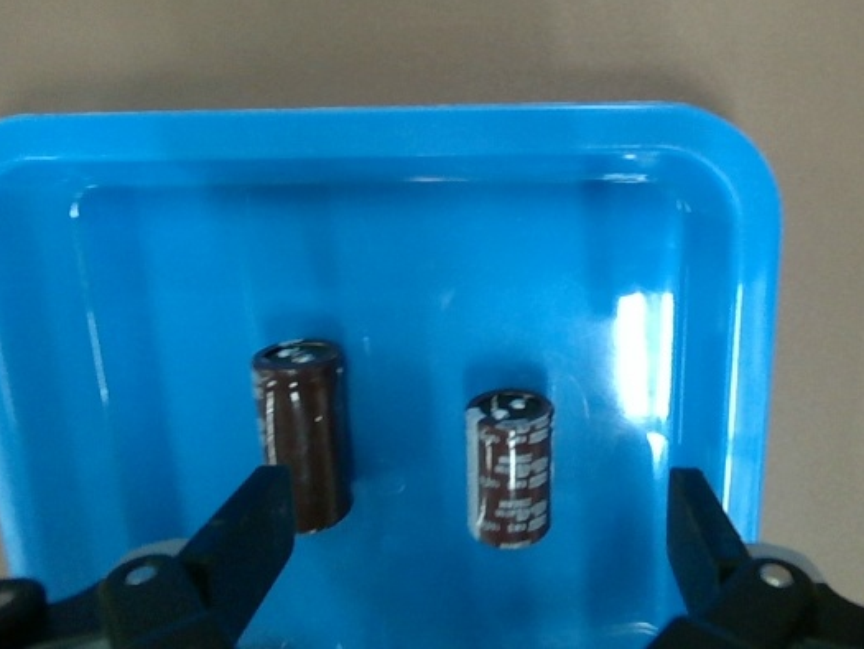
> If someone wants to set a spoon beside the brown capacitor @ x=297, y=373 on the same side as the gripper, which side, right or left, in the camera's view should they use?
right
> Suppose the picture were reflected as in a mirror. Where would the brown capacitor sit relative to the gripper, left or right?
right
